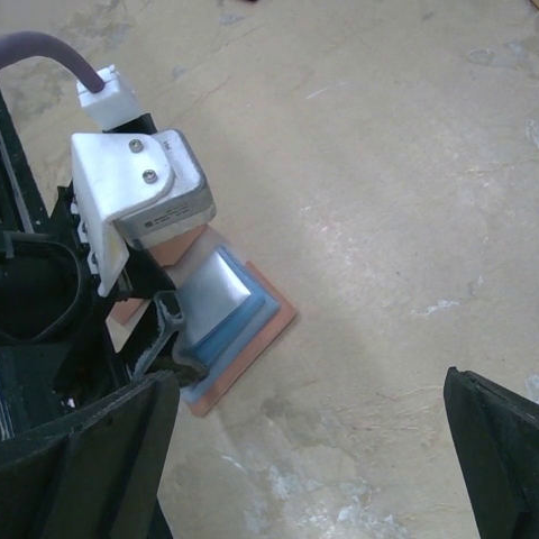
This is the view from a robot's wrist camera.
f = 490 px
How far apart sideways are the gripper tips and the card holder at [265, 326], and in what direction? Just about 3.2 cm to the left.
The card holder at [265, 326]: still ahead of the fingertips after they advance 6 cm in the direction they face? Yes.
